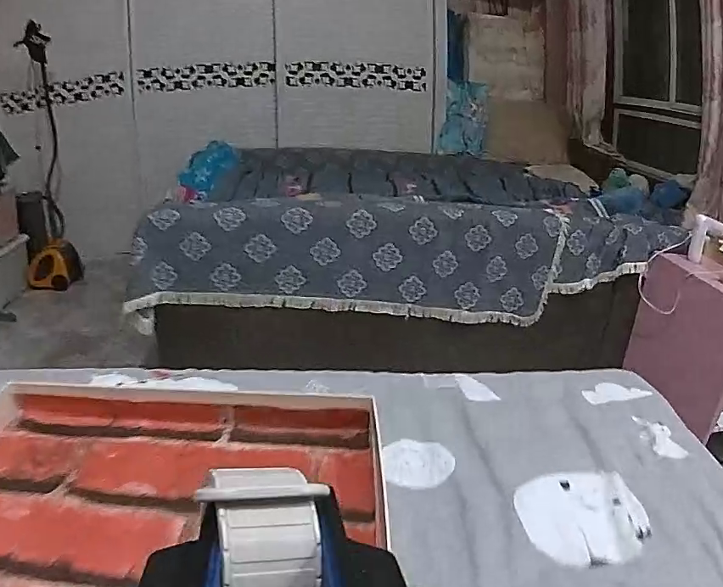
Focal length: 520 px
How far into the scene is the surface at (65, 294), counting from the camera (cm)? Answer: About 263.3 centimeters.
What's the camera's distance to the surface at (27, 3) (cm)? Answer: It's 258.6 centimeters away.
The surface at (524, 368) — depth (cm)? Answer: Somewhere near 171.2 centimeters.
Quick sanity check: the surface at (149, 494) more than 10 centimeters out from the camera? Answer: yes
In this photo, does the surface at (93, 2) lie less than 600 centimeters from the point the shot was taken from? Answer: yes
